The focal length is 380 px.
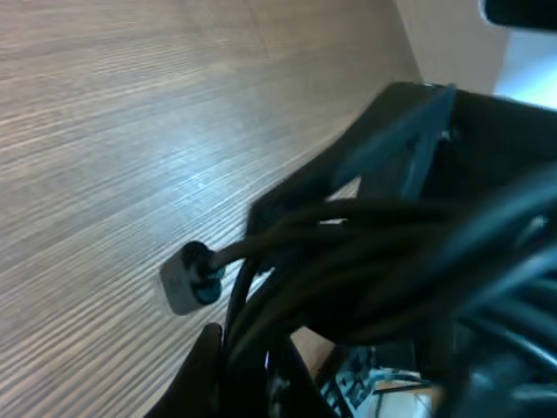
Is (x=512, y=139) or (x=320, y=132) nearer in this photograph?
(x=512, y=139)

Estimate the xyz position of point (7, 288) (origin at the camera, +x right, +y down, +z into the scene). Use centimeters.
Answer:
(-17.8, 5.2, 23.1)

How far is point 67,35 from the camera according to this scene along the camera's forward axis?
0.286 m

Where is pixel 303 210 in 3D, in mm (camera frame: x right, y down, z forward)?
(6, 0, 89)

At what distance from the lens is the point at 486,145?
0.116m

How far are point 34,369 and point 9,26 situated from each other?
244mm

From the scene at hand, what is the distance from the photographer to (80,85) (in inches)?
11.34

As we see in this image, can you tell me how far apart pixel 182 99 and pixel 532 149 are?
0.313m

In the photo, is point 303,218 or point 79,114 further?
point 79,114

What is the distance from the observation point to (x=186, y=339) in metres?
0.321

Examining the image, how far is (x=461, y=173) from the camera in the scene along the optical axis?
0.406 ft

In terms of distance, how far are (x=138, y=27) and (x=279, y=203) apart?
0.324 metres

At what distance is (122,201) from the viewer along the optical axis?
299 millimetres

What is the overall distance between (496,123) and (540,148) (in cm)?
1.3

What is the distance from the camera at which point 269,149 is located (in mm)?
440

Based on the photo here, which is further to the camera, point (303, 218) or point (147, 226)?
point (147, 226)

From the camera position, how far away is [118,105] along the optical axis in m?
0.310
